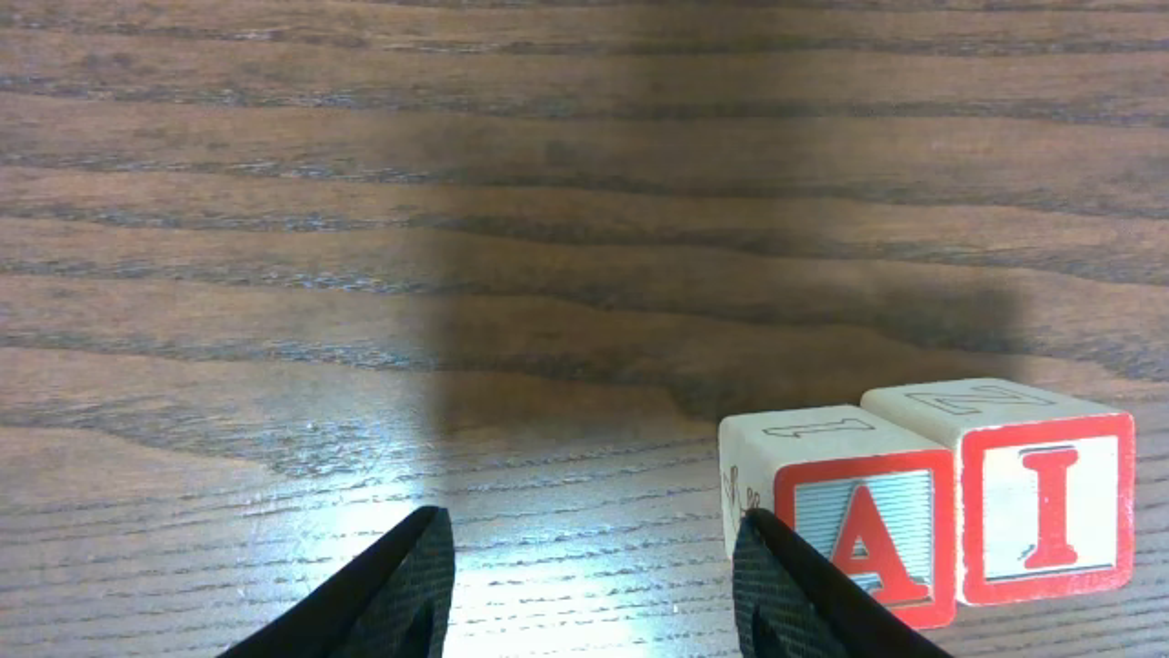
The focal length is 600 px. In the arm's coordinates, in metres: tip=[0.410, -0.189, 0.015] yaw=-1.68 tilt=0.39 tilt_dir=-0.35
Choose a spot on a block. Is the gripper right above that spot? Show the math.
Block: at (1042, 445)
Spot straight below the gripper: (572, 489)
Offset right in the image ~ 0.072 m
Offset up in the image ~ 0.016 m
Image right, in the arm's axes = (cos(yaw), sin(yaw)) = (cos(-1.68), sin(-1.68)) = (-0.109, -0.994)
Image up, in the arm's axes = (-sin(yaw), cos(yaw)) = (0.994, -0.109)
Move = offset right * image right + offset up * image up = 0.072 * (-0.109, -0.994) + 0.016 * (0.994, -0.109) = (0.008, -0.073) m
New position = tip + move = (0.410, -0.189) + (0.008, -0.073) = (0.418, -0.262) m
Length of the move = sqrt(0.008**2 + (-0.073)**2) = 0.073 m
Lined up (within 0.02 m)? 0.073 >= 0.02, so no
